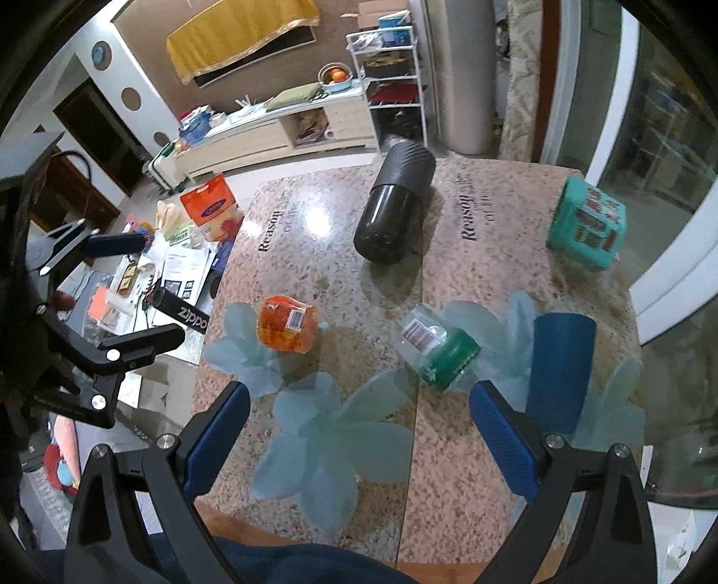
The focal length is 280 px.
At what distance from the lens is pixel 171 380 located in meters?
1.202

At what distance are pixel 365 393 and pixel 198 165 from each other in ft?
7.943

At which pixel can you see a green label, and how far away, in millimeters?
[439, 351], 238 millimeters

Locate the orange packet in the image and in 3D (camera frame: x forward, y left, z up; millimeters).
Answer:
[288,321], at (292, 79, -18)

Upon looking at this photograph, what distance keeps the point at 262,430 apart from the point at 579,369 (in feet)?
1.188

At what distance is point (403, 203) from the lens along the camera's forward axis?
318mm

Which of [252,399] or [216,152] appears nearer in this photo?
[252,399]

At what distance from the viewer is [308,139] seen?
64.49 inches

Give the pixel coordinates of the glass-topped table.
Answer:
[493,279]

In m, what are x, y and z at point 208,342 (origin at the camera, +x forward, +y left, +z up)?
(0.378, 0.237, -0.059)

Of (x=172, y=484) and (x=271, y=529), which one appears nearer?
(x=172, y=484)

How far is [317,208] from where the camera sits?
0.433 meters

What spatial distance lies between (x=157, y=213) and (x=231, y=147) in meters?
1.128

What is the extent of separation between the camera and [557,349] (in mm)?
211

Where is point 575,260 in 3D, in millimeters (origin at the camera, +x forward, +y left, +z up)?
(295, -299, 61)

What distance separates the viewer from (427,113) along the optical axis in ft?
4.226

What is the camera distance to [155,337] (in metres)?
0.117

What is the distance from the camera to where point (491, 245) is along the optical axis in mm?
336

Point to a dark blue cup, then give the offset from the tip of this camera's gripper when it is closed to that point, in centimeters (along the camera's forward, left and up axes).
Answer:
(561,363), offset (7.6, -18.7, -1.8)

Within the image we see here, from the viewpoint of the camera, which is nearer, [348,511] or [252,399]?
[348,511]

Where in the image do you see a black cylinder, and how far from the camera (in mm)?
[396,211], 315 mm

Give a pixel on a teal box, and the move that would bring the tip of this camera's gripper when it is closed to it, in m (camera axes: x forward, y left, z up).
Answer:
(588, 225), offset (0.098, -0.262, 0.128)

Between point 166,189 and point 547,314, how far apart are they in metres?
3.100
